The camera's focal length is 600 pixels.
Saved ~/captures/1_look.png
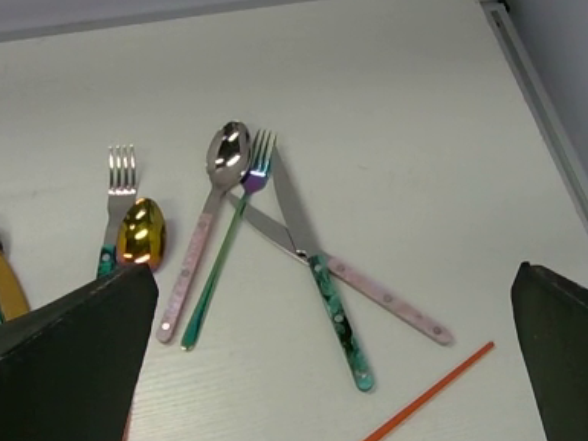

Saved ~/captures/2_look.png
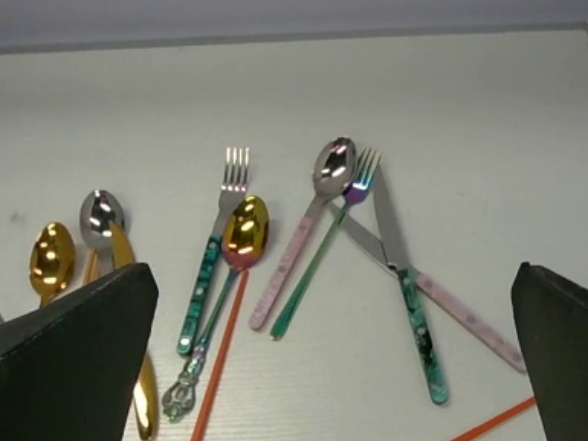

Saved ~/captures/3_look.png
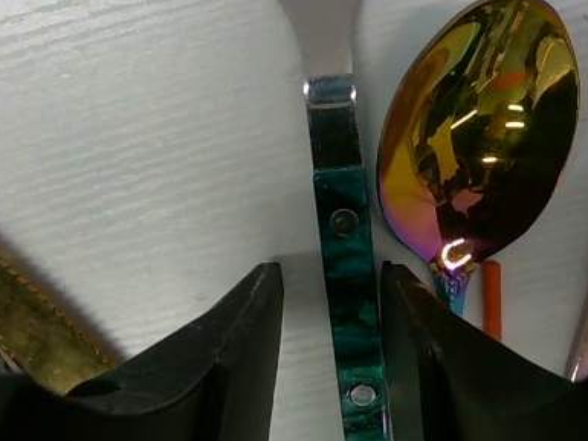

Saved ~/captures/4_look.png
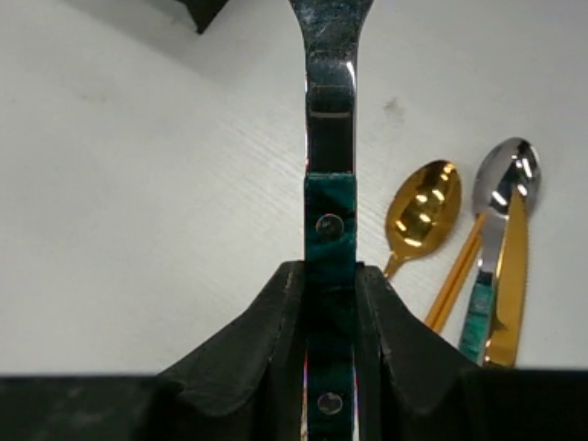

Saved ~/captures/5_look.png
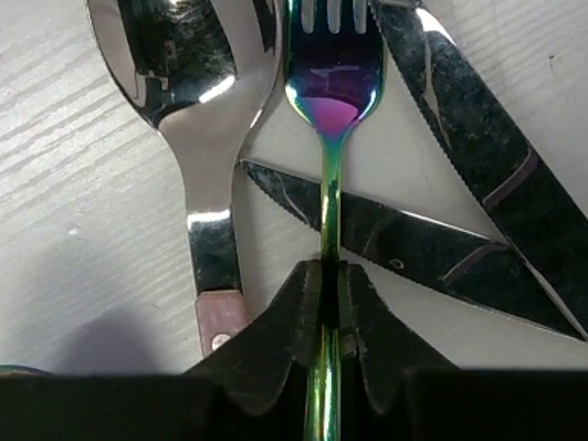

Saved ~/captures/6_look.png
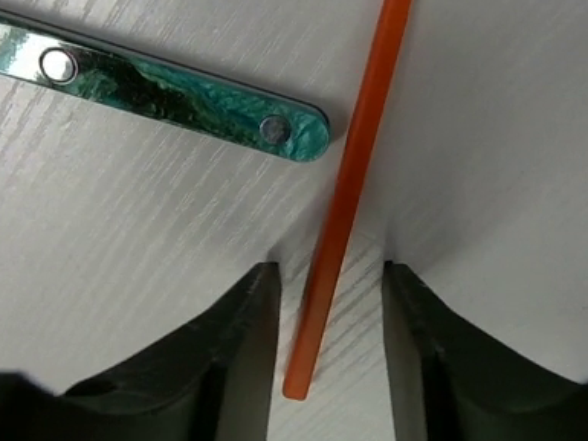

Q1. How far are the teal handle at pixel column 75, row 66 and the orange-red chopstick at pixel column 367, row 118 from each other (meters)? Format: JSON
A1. {"answer_m": 0.062}

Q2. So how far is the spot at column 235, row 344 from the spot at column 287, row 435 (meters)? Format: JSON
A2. {"answer_m": 0.082}

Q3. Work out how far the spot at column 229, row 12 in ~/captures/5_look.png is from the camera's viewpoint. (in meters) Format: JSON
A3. {"answer_m": 0.120}

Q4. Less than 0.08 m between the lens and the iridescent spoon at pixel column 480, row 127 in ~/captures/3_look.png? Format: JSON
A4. {"answer": false}

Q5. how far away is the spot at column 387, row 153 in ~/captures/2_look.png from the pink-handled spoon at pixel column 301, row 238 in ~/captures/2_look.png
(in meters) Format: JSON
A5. {"answer_m": 0.133}

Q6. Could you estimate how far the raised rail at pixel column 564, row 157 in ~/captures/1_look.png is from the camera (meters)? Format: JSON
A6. {"answer_m": 0.545}

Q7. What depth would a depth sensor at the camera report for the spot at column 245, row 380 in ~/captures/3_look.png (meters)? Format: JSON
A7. {"answer_m": 0.096}

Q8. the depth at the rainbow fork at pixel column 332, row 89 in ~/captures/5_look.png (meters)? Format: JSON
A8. {"answer_m": 0.134}

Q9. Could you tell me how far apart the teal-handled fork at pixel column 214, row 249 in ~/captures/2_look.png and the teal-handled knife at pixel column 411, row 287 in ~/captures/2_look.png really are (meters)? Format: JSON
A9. {"answer_m": 0.179}

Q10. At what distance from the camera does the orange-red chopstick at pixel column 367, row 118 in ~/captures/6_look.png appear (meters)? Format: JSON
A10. {"answer_m": 0.129}

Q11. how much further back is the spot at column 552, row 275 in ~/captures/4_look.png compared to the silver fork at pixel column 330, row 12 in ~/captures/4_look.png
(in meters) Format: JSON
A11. {"answer_m": 0.242}

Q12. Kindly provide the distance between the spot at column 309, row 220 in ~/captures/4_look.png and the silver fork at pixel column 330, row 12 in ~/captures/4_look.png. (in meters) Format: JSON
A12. {"answer_m": 0.046}

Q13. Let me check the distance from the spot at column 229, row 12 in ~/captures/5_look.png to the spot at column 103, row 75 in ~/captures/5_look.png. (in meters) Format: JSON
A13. {"answer_m": 0.043}

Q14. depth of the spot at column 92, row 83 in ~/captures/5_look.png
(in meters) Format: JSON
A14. {"answer_m": 0.147}

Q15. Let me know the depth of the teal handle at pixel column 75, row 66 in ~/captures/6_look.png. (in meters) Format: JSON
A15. {"answer_m": 0.125}

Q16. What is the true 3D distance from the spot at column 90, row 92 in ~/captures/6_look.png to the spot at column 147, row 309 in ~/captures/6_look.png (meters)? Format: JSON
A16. {"answer_m": 0.059}

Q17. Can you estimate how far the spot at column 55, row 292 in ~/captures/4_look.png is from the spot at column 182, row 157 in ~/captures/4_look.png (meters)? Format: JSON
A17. {"answer_m": 0.127}

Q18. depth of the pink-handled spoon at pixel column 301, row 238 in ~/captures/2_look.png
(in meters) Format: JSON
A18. {"answer_m": 0.549}

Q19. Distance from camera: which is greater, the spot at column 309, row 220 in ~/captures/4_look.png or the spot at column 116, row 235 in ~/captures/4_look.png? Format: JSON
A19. {"answer": "spot at column 116, row 235 in ~/captures/4_look.png"}

